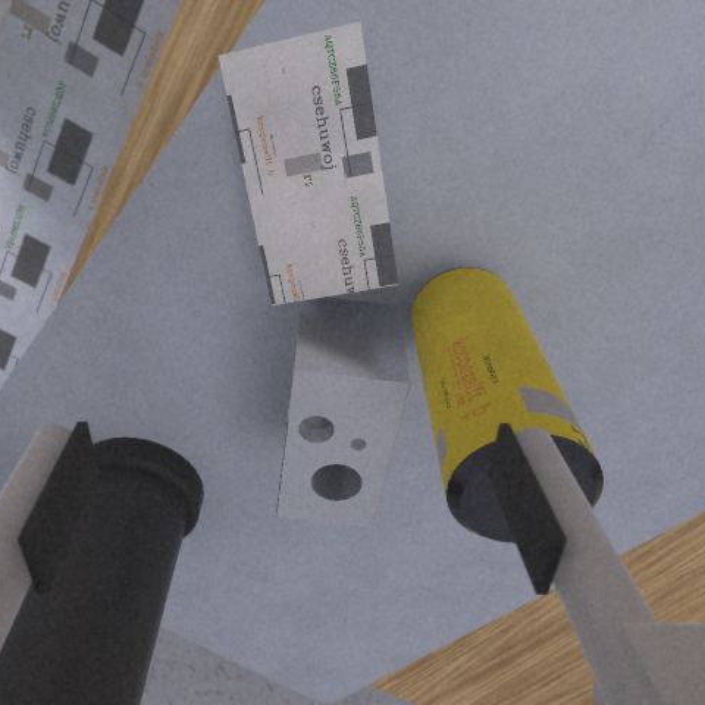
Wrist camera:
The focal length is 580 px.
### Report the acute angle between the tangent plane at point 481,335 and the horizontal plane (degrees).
90

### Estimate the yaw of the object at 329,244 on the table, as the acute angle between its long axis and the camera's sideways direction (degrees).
81

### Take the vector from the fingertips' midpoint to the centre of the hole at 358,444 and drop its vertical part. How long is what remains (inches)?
4.0

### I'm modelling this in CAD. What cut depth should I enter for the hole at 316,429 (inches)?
0.4

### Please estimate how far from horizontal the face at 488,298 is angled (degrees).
90

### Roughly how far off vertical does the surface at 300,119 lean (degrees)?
75

